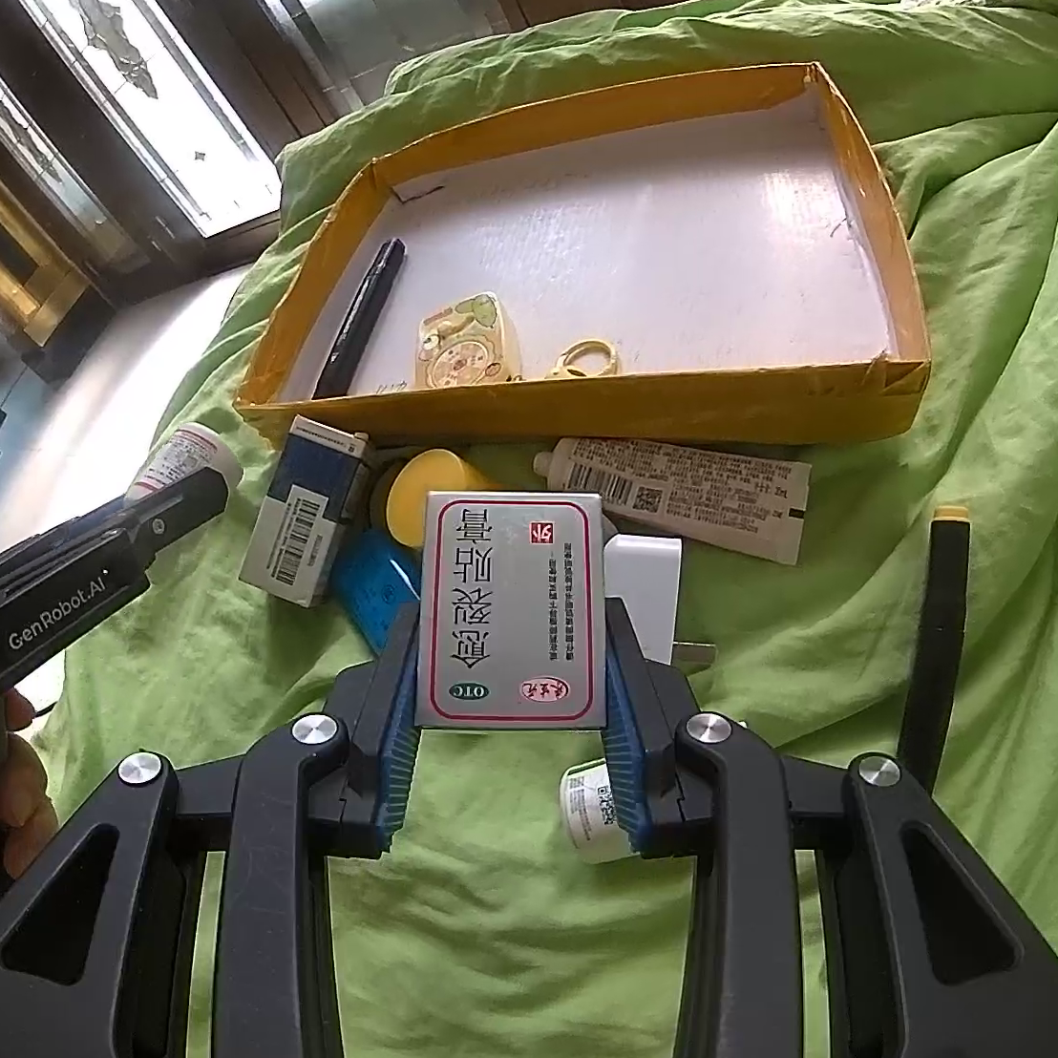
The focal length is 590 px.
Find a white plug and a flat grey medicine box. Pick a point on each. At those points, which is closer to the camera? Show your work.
White plug: pixel (645, 589), depth ≈ 16.8 cm
Flat grey medicine box: pixel (514, 607), depth ≈ 10.3 cm
Depths: 10.3 < 16.8
Closer: flat grey medicine box
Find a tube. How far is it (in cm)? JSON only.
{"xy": [679, 483], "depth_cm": 20.5}
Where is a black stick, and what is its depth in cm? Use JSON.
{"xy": [938, 627], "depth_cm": 12.7}
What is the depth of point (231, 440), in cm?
32.1
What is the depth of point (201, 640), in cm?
25.9
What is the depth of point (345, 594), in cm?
24.0
